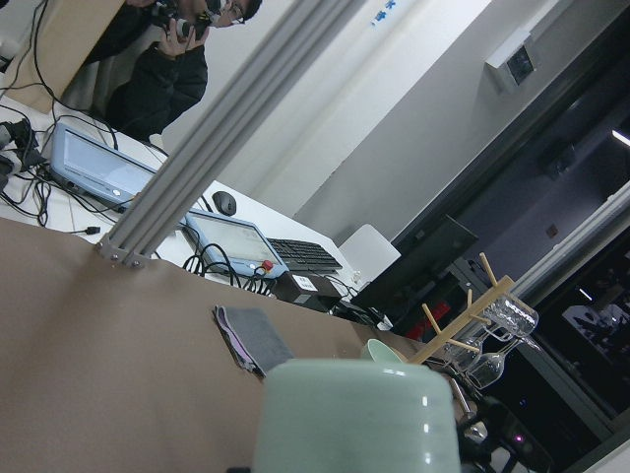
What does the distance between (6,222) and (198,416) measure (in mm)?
332

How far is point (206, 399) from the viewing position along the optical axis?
0.571 meters

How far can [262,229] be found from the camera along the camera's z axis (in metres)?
1.469

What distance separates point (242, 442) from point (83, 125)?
0.917 m

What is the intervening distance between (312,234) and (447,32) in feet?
4.353

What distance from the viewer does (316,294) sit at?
1.211 meters

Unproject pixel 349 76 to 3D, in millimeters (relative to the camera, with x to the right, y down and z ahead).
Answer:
(199, -938, 2641)

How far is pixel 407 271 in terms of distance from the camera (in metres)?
1.183

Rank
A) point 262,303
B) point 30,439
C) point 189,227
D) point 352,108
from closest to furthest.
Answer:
point 30,439, point 262,303, point 189,227, point 352,108

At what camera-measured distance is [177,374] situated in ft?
1.861

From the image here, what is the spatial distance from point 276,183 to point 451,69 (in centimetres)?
117.3

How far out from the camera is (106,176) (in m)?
0.988

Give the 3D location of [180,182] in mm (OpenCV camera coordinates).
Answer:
(-179, -75, 609)

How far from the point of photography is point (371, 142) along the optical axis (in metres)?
2.538

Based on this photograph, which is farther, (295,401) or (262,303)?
(262,303)

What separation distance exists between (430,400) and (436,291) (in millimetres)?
1231

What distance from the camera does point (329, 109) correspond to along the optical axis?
268.7 cm

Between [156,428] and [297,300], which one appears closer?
[156,428]

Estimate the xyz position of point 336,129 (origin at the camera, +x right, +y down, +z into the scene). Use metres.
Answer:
(0.118, -0.627, 2.622)

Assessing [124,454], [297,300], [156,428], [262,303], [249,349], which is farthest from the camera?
[297,300]

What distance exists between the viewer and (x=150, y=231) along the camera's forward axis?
2.096 ft

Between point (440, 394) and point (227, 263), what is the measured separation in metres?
0.764

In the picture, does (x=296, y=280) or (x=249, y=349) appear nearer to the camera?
(x=249, y=349)
